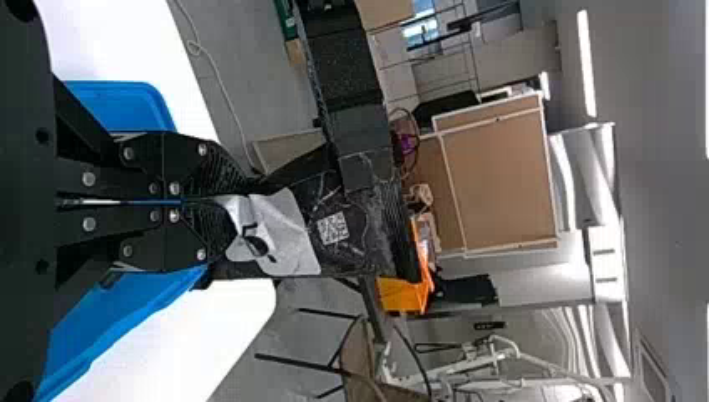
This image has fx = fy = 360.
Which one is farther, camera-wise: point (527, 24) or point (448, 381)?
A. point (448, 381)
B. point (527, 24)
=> B. point (527, 24)
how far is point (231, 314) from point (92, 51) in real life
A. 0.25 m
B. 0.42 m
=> B. 0.42 m
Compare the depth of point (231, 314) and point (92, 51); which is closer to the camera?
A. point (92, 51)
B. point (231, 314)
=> A. point (92, 51)
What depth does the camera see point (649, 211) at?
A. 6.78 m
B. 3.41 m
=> B. 3.41 m
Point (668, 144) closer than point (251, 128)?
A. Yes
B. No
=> B. No
